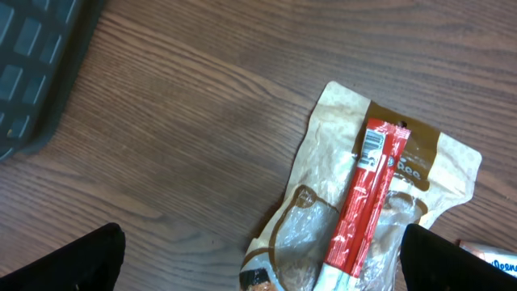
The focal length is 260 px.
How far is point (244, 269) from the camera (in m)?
0.231
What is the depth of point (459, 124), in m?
0.243
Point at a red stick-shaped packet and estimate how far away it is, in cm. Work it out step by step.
Location: (386, 137)
Edge pixels: (345, 204), (379, 215)
Size in the image = sqrt((379 - 345)^2 + (215 - 204)^2) = 36 px
True size: about 2.7 cm
Depth = focal length * true size / size in the image = 260 * 2.7 / 36 = 19.5 cm
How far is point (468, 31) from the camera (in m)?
0.245
